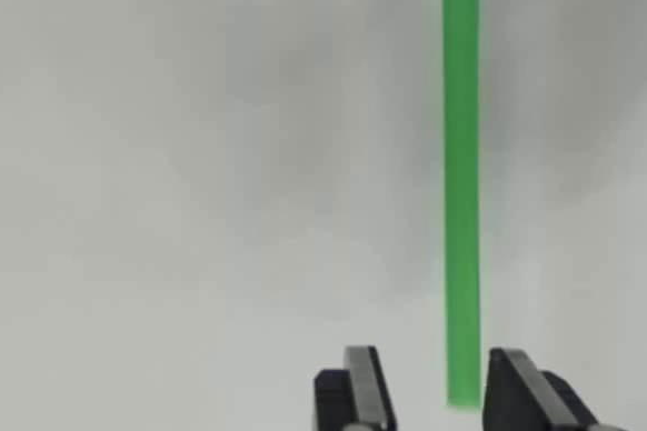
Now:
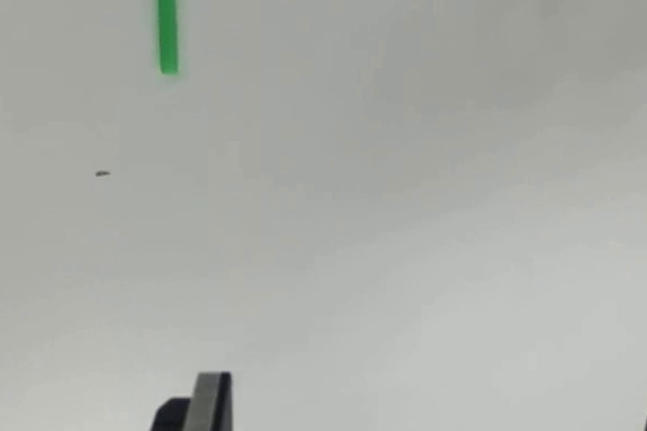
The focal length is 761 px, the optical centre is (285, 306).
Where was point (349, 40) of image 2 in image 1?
out of view
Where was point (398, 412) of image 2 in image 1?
out of view
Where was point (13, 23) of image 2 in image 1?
[184, 276]
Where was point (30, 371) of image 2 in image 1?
out of view
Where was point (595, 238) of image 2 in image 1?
out of view
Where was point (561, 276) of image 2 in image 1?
out of view
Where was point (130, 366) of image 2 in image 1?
out of view
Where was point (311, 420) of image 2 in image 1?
out of view
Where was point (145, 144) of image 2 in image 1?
out of view
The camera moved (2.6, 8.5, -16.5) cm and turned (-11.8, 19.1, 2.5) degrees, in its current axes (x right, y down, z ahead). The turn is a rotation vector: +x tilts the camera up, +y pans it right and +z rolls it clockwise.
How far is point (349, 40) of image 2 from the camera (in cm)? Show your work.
Same point in image 1: out of view, so can't triangulate
Depth by eye: about 37.1 cm
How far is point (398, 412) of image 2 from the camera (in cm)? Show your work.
Same point in image 1: out of view, so can't triangulate
Depth by eye: about 48.3 cm
